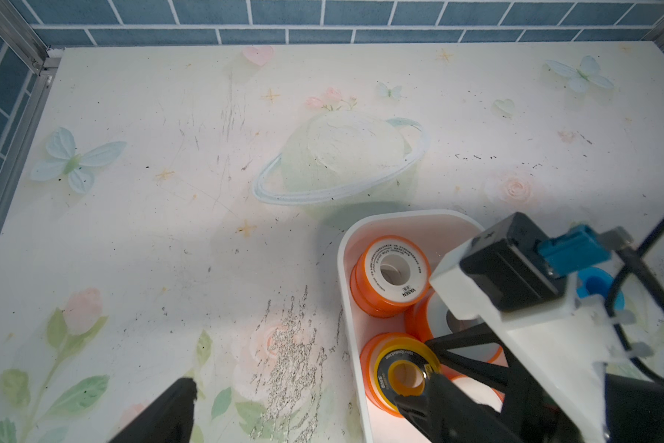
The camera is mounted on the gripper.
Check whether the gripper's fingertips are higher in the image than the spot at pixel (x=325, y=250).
no

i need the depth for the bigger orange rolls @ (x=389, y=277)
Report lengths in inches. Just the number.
11

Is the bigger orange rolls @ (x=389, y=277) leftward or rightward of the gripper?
right

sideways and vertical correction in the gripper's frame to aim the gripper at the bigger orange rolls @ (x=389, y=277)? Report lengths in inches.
right 3 and down 3

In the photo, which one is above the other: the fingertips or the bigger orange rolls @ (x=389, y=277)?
the bigger orange rolls @ (x=389, y=277)

